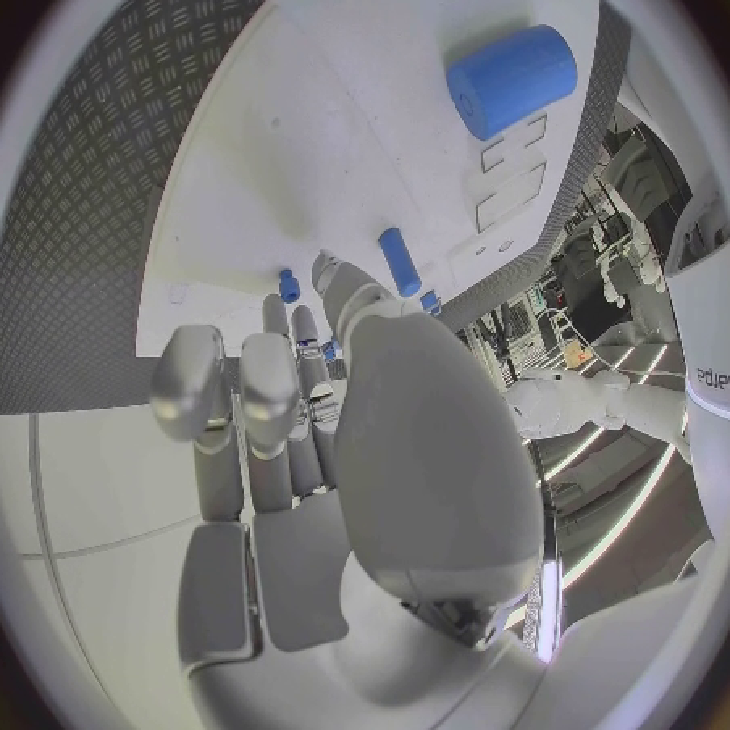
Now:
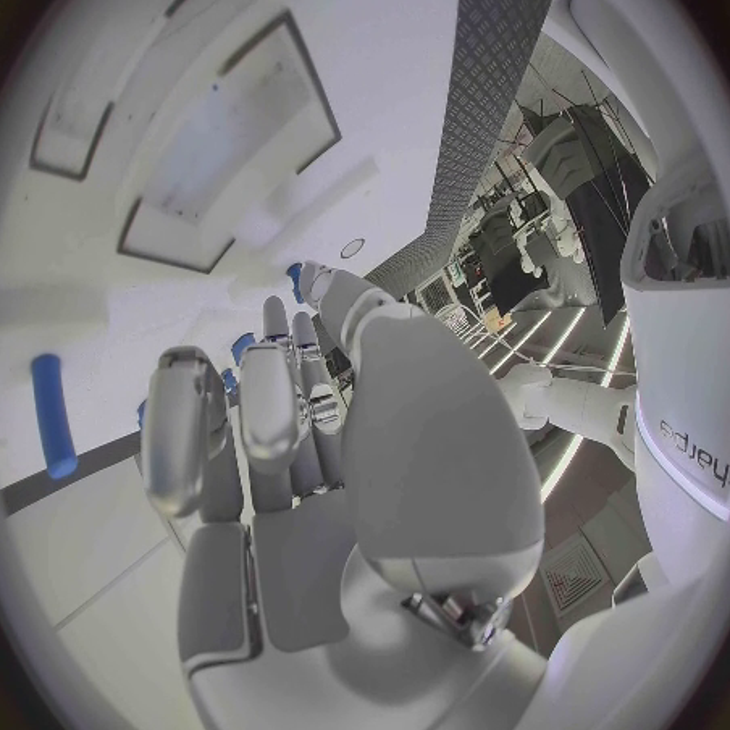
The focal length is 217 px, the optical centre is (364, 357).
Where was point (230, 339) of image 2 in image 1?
[423, 291]
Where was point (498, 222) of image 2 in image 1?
[581, 245]
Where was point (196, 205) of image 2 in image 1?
[494, 201]
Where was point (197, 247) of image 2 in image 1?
[483, 218]
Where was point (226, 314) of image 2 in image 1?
[438, 268]
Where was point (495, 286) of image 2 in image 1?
[576, 316]
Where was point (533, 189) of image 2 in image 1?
[614, 211]
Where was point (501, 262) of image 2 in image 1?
[584, 289]
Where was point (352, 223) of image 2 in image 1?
[510, 230]
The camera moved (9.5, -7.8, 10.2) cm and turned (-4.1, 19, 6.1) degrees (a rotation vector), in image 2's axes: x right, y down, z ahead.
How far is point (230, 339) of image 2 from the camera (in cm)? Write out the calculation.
Same point in image 1: (423, 291)
Lens distortion: too large to triangulate
Estimated depth ≈ 17.1 cm
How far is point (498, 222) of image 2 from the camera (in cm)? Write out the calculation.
Same point in image 1: (581, 245)
Lens distortion: too large to triangulate
Estimated depth ≈ 149.3 cm
